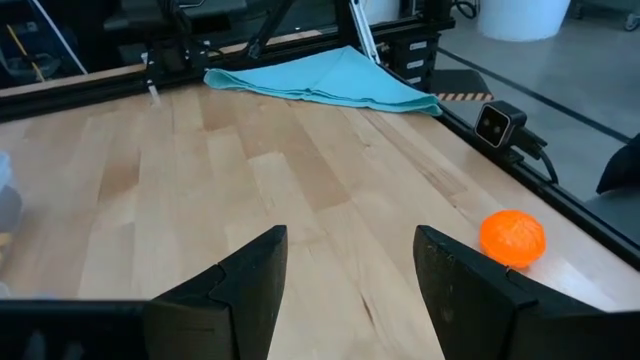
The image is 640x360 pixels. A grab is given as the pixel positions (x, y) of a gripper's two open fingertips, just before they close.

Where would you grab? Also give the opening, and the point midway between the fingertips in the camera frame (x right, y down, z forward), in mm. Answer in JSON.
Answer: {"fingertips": [[467, 227], [552, 268]], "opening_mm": 75, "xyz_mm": [168, 58, 294]}

